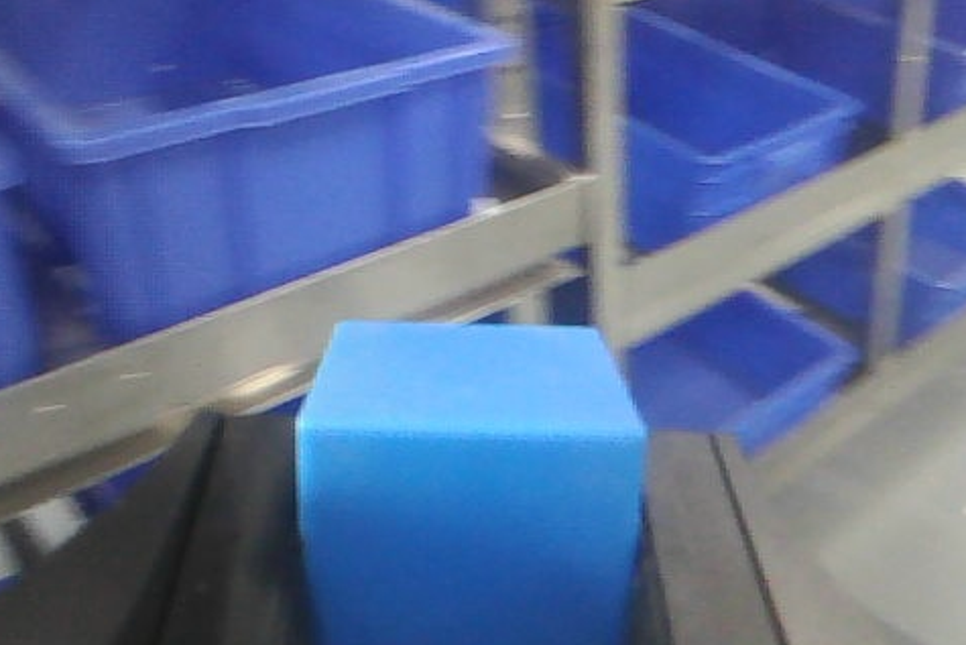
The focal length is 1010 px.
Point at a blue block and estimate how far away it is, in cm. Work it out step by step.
Position in the image: (472, 456)
Endpoints: (301, 521), (637, 528)
Size in pixels = √((637 − 301)² + (528 − 521)²) = 336 px
True size ≈ 3.3 cm
Depth = focal length × true size ÷ size in pixels = 1010 × 3.3 ÷ 336 = 9.9 cm
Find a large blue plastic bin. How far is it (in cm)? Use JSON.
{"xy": [232, 119], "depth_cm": 66.8}
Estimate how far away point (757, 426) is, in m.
1.58
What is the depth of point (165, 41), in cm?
113.2
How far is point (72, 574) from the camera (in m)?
0.09
